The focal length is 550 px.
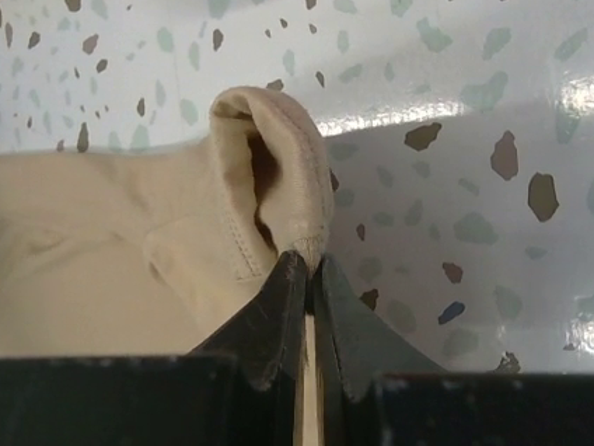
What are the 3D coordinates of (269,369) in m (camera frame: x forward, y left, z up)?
(0.074, 0.004, -0.019)

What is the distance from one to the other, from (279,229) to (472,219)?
0.128m

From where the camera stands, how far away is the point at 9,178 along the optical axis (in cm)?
46.5

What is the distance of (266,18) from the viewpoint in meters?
0.301

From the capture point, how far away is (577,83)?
0.702ft

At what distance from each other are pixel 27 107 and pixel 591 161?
427 mm

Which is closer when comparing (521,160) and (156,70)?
(521,160)

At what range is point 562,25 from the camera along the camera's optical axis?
214 millimetres

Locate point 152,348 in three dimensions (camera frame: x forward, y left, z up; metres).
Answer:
(0.386, 0.100, -0.086)

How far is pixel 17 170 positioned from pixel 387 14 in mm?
344

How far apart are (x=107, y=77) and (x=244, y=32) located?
132mm

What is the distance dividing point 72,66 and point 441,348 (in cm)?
33.3

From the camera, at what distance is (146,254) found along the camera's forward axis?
0.369 m

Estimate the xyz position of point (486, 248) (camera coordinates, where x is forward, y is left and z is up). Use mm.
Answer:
(247, -86, -12)

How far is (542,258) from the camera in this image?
233 mm

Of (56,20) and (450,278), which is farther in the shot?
(56,20)

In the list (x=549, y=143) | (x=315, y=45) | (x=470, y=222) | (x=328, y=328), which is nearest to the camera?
(x=328, y=328)

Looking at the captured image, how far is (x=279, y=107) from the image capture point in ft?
0.507

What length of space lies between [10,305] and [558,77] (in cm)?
47.4

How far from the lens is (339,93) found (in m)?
0.280

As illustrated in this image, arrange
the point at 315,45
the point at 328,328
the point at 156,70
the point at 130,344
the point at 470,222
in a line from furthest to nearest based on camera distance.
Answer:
the point at 130,344
the point at 156,70
the point at 315,45
the point at 470,222
the point at 328,328

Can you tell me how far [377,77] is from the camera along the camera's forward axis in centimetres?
26.6
